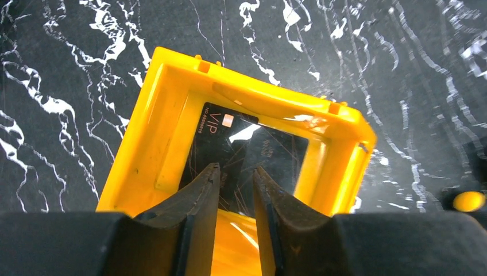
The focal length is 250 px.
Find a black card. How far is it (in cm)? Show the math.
Pixel: (234, 142)
Edges: (191, 148), (297, 181)
Span in pixels = sqrt((297 - 191)**2 + (181 - 148)**2) = 111 px
Real span ~ 10.3 cm
Distance from the camera = focal length * real span / span in pixels = 250 * 10.3 / 111 = 23.2 cm
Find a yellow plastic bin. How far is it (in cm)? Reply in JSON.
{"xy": [158, 142], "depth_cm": 20.2}
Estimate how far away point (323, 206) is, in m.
0.204
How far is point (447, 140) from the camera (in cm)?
23.5
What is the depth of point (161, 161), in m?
0.230
